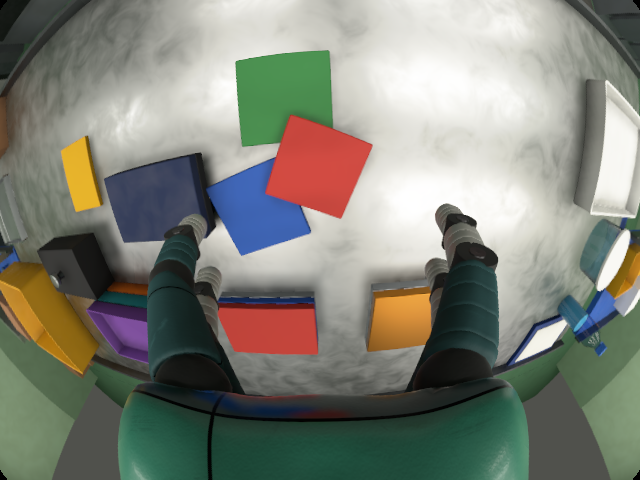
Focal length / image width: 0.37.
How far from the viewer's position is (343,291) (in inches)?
14.78

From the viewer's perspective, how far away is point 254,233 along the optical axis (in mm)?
315

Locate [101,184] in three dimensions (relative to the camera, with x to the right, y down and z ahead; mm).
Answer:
(-379, -96, 280)

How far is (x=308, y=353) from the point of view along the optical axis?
15.44 inches

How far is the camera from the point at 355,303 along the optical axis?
1.274 ft

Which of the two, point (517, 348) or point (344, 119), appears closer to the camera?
point (344, 119)

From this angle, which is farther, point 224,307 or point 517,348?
point 517,348

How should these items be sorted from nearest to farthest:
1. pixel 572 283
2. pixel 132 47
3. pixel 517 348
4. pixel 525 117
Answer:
pixel 132 47, pixel 525 117, pixel 572 283, pixel 517 348

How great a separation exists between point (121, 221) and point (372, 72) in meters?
0.407

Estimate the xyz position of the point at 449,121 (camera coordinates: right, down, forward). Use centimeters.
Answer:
(16.7, -15.3, 24.9)

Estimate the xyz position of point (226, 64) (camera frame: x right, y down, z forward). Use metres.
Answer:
(-0.113, -0.213, 0.217)

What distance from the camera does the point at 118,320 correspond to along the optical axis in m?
0.341

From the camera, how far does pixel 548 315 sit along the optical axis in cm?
45.2

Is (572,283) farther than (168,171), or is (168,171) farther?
(572,283)

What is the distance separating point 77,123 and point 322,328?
23.64 inches

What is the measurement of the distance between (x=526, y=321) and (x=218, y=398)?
2.442 ft

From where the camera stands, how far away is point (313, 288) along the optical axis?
0.372 meters

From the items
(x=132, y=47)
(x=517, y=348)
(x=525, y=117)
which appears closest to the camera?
(x=132, y=47)

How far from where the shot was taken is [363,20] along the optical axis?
0.192m

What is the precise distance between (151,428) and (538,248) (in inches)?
22.43

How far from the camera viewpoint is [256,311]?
0.342 meters

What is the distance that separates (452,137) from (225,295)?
16.40 inches

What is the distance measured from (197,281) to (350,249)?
240 mm
